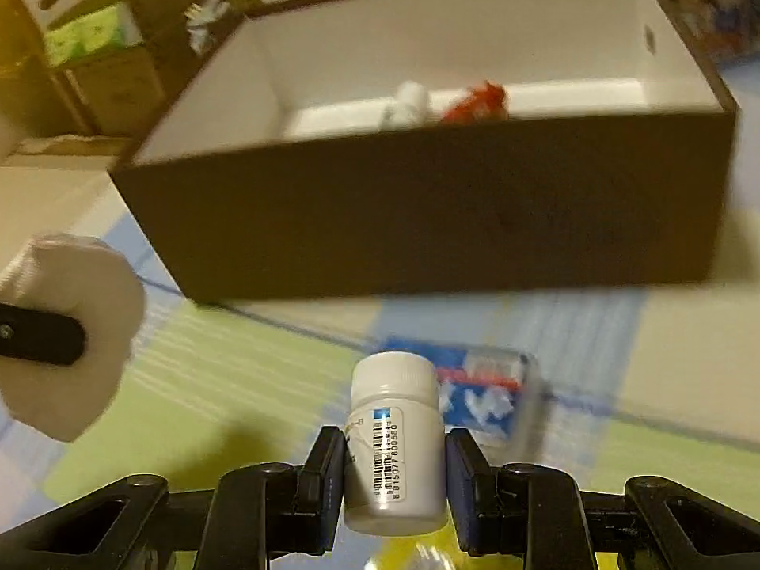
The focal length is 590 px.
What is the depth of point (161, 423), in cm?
33.1
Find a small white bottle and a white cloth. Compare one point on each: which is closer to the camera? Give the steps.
Small white bottle: at (393, 494), depth ~ 12.1 cm
White cloth: at (85, 279), depth ~ 21.3 cm
Depths: 12.1 < 21.3
Closer to the camera: small white bottle
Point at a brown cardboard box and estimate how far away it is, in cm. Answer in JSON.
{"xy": [265, 187], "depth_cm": 30.3}
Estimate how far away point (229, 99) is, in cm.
45.1
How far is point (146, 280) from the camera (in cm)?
42.8
